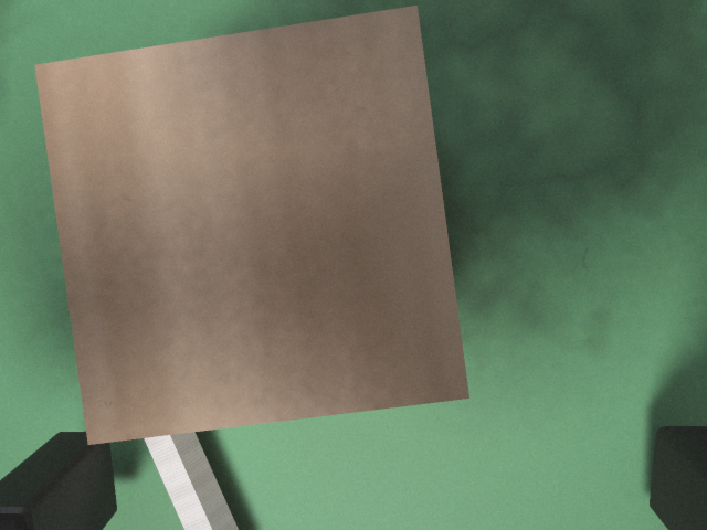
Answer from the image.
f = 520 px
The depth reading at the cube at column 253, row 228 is 5.0 centimeters.
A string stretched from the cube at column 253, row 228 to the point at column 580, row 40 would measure 6.5 centimeters.
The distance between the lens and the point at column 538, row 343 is 8.4 centimeters.
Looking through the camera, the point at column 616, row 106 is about 8.2 centimeters away.
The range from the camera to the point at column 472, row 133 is 8.4 centimeters.
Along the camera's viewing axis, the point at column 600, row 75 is 8.2 centimeters out.
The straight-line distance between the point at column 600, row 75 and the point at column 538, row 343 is 4.5 centimeters.
